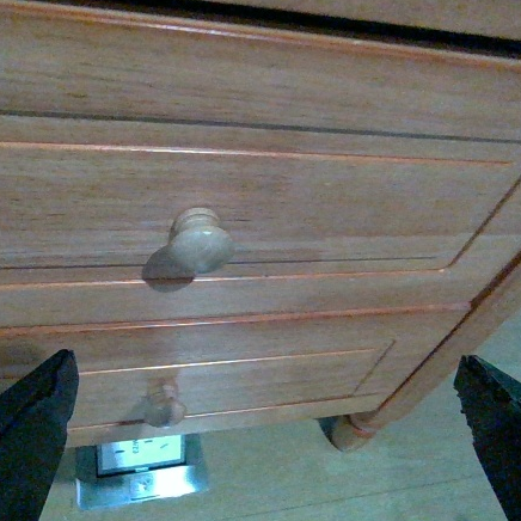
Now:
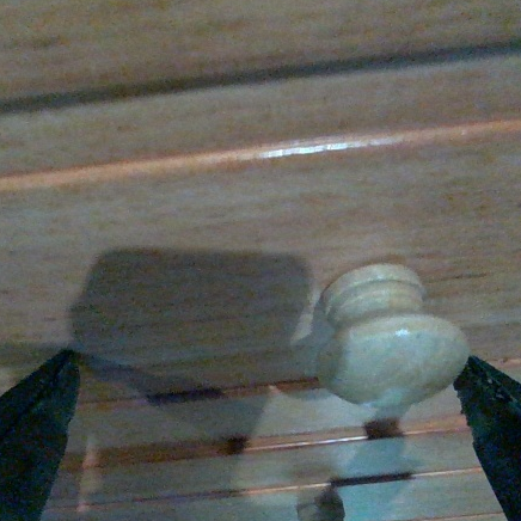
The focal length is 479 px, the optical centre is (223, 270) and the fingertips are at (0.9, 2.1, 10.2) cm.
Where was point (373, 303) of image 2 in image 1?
[195, 223]
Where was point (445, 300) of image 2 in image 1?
[231, 232]
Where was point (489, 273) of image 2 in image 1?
[250, 219]
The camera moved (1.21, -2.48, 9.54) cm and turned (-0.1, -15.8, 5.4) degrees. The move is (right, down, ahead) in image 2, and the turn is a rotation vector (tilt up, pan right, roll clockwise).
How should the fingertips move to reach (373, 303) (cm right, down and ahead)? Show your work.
Match in image 1: (195, 223)
Lens distortion: small
Without the rotation = (195, 223) rotated by (0.1, 15.8, -5.4) degrees = (324, 218)
Disparity in y = 218 - 303 = -85 px
Pixels from centre = 218 - 270 = -52 px
Depth = (focal length · move down - pixels from centre · move ahead) / disparity = (479 · (-2.48) - (-52) · 9.54) / (-85) = (-1187.92 - (-496.08)) / (-85) = -691.84 / (-85) = 8.1 cm
Right of the camera = (x - centre x) · depth / focal length = (373 - 223) · 8.1 / 479 = 2.5 cm
Down from the camera = (y - centre y) · depth / focal length = (303 - 270) · 8.1 / 479 = 0.6 cm
Offset = (right, down, depth) - fingertips = (2.5, 0.6, 8.1) - (0.9, 2.1, 10.2) = (1.6, -1.5, -2.1) cm
Between the fingers? no
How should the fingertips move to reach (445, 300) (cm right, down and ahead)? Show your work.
Match in image 1: (231, 232)
Lens distortion: small
Without the rotation = (231, 232) rotated by (0.1, 15.8, -5.4) degrees = (363, 222)
Disparity in x = 363 - 445 = -82 px
Pixels from centre = 363 - 223 = 140 px
Depth = (focal length · move right - pixels from centre · move ahead) / disparity = (479 · 1.21 - 140 · 9.54) / (-82) = (579.59 - 1335.6) / (-82) = -756.01 / (-82) = 9.2 cm
Right of the camera = (x - centre x) · depth / focal length = (445 - 223) · 9.2 / 479 = 4.3 cm
Down from the camera = (y - centre y) · depth / focal length = (300 - 270) · 9.2 / 479 = 0.6 cm
Offset = (right, down, depth) - fingertips = (4.3, 0.6, 9.2) - (0.9, 2.1, 10.2) = (3.4, -1.5, -1.0) cm
Between the fingers? no
